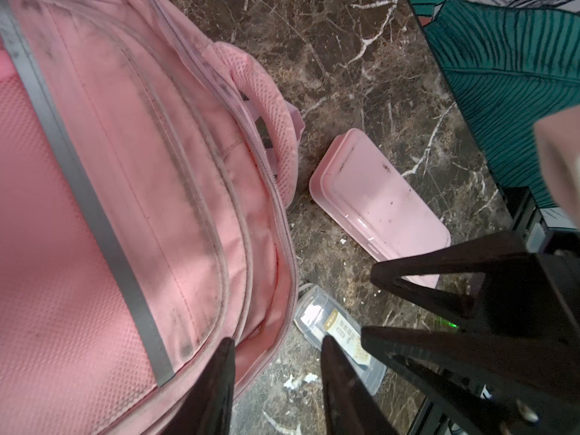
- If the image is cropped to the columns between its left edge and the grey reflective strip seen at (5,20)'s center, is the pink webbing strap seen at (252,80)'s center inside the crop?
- No
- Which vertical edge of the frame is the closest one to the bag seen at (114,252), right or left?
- Left
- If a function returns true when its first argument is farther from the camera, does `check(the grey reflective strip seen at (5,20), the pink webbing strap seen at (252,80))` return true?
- No
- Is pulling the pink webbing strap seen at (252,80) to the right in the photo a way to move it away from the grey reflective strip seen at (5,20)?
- Yes
